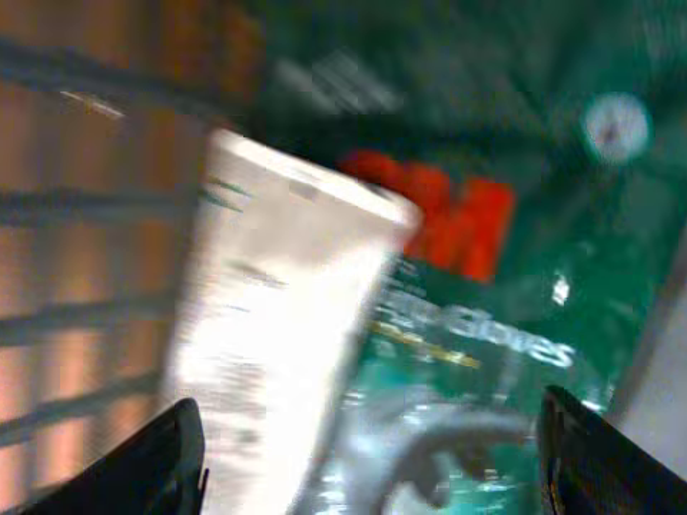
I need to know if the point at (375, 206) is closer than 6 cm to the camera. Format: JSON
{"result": false}
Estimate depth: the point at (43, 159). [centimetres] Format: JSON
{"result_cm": 13.1}
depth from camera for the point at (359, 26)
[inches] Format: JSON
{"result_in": 5.5}
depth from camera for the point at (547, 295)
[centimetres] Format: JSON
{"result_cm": 13.0}
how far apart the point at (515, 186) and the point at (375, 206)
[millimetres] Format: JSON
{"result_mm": 40}
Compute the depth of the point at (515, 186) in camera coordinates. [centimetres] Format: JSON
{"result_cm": 12.8}
